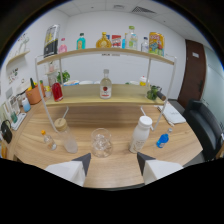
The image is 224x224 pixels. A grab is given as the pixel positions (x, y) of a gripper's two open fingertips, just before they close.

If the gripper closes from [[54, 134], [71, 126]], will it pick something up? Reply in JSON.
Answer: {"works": true}

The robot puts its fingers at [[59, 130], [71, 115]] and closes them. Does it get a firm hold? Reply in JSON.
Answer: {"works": false, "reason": "finger_hits_object"}

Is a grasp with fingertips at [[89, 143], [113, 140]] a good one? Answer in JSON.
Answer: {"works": true}

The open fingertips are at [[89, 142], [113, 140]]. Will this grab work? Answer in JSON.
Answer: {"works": true}

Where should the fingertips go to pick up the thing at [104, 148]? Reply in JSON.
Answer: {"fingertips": [[88, 143], [114, 141]]}

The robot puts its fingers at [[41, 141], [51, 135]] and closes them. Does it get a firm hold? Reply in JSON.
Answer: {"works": true}

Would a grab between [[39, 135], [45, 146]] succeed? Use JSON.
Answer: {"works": false, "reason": "slips"}

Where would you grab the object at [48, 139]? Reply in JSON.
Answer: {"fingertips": [[42, 142], [51, 133]]}

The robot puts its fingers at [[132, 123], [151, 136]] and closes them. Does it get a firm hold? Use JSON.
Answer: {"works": true}

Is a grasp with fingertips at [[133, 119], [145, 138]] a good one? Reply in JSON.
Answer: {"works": true}

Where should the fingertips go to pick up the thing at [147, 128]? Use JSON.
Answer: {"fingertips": [[133, 125], [152, 132]]}

